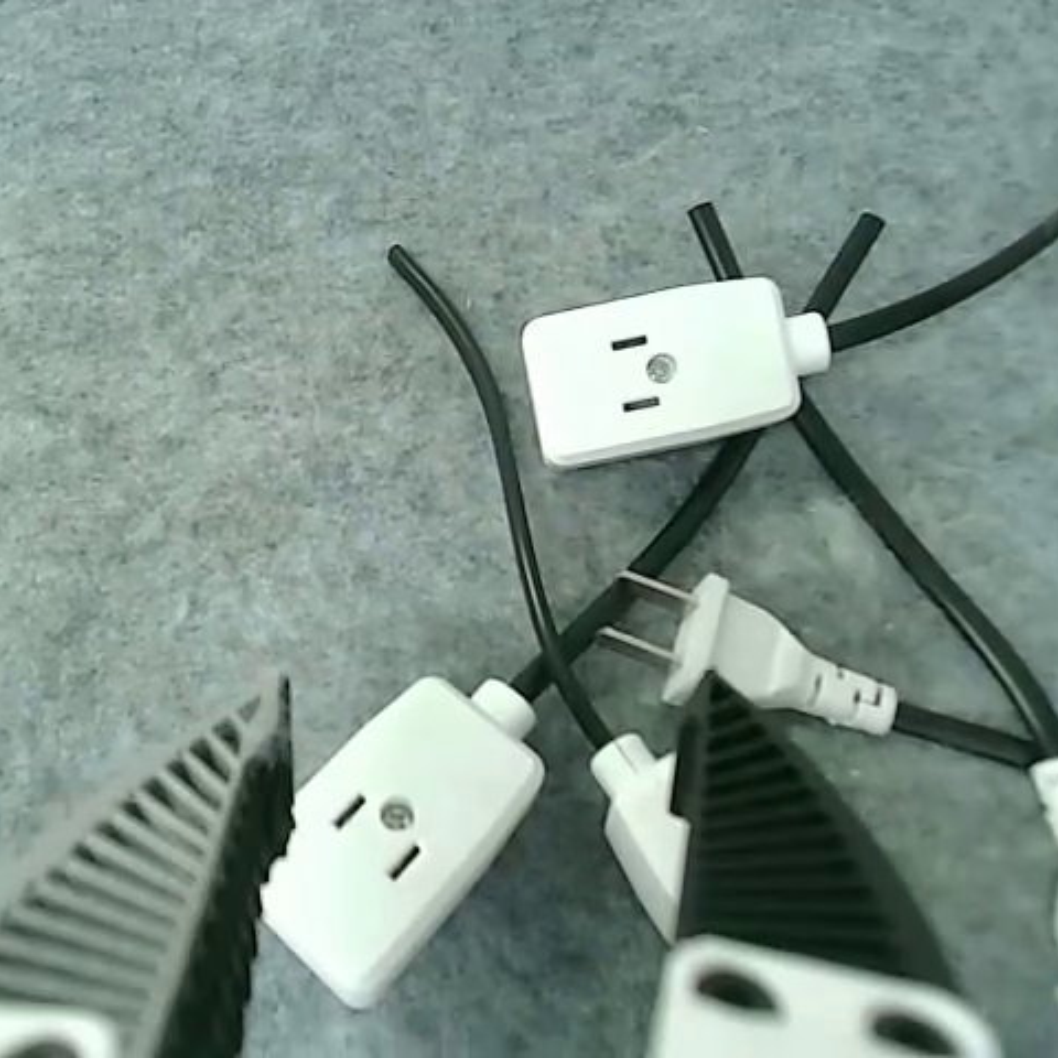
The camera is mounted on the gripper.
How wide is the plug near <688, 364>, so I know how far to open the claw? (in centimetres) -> 3.0 cm
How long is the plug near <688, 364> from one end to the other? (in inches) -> 2.2 in
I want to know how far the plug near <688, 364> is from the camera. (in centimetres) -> 19.0 cm
